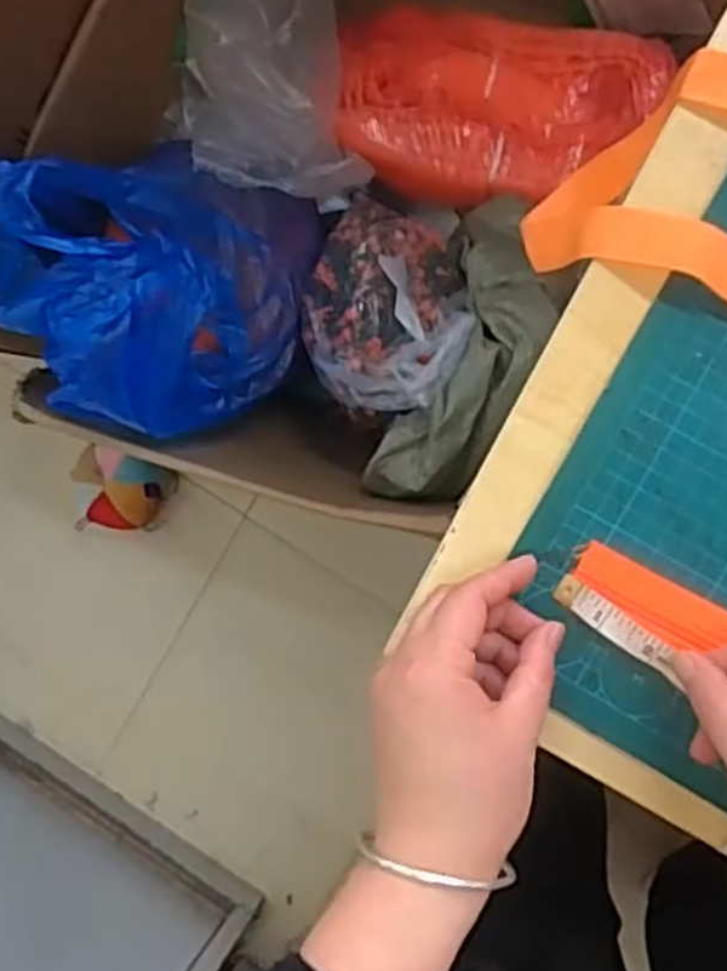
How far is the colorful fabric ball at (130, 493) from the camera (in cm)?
119.4
